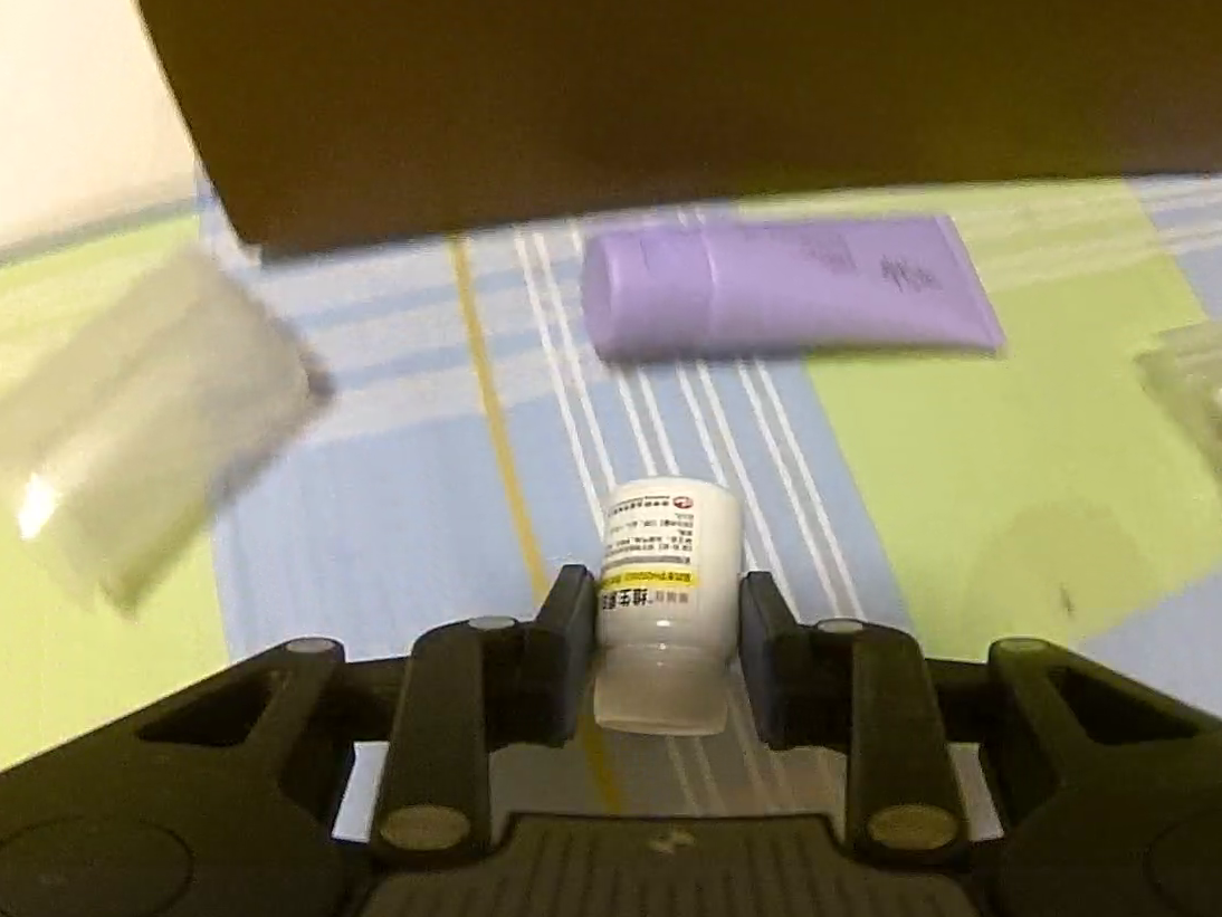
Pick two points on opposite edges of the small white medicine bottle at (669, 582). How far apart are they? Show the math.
Actual span ≈ 4.6 cm
Edge pixels: (661, 736), (676, 479)
Span in the image = √((676 − 661)² + (736 − 479)²) = 257 px
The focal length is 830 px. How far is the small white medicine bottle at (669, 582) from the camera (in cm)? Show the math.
Depth = focal length × actual span / span in the image = 830 × 4.6 / 257 = 14.9 cm
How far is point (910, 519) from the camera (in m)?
0.190
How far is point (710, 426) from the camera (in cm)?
19.2
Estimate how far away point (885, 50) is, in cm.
17.5
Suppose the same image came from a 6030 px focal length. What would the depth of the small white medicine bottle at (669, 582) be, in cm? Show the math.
Depth = focal length × actual span / span in the image = 6030 × 4.6 / 257 = 107.9 cm
